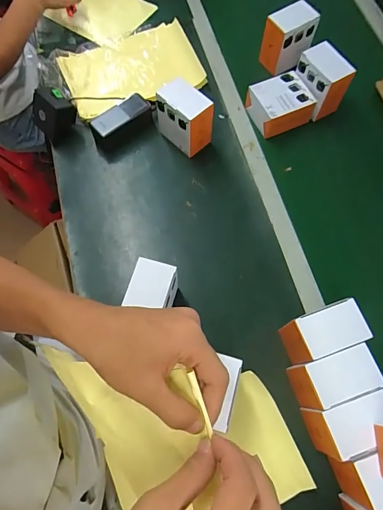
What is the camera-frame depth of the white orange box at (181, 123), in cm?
71.7
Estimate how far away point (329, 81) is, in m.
0.71
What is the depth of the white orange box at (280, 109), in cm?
76.8
